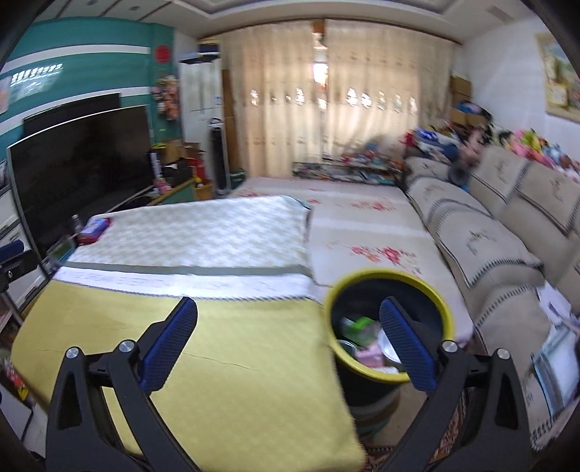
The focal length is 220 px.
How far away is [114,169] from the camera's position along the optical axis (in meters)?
1.394

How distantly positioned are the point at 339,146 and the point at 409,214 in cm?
139.5

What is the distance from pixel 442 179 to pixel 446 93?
1358 mm

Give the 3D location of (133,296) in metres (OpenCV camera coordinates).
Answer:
(-0.252, 0.096, 0.292)

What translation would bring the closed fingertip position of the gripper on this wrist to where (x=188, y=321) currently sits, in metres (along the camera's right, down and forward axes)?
(-0.049, 0.004, -0.034)

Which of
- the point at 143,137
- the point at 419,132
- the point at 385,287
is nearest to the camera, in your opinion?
the point at 385,287

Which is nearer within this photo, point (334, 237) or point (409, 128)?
point (334, 237)

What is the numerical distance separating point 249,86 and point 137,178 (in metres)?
1.800

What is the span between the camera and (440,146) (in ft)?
5.546

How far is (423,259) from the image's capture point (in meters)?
1.161

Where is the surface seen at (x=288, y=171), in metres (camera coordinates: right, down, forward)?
(0.002, -0.867, 2.860)

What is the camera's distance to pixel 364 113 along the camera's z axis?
7.570 feet

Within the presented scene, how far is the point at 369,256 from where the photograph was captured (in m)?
1.223

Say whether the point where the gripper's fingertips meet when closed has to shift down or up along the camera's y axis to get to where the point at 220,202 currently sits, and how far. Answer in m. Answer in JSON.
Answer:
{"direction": "up", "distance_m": 0.123}

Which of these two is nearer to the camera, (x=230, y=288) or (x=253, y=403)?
(x=253, y=403)

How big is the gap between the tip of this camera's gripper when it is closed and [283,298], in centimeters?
17.9

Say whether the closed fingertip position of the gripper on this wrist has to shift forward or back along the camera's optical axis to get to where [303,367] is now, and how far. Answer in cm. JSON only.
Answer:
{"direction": "forward", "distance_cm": 8.3}

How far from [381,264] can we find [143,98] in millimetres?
2651

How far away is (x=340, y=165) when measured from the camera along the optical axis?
2449 mm

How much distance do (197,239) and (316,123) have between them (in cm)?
258.9

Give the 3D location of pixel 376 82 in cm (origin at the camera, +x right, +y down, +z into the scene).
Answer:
(106.9, -186.2, 204.6)

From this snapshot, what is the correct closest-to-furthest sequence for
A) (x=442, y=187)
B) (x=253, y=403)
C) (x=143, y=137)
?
(x=253, y=403)
(x=442, y=187)
(x=143, y=137)

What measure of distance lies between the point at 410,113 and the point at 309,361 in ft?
9.637

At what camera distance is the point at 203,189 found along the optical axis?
227.4 cm

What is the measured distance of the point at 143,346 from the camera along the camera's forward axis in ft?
0.208

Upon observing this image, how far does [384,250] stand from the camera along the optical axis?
4.169 feet

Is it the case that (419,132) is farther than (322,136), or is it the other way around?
(322,136)
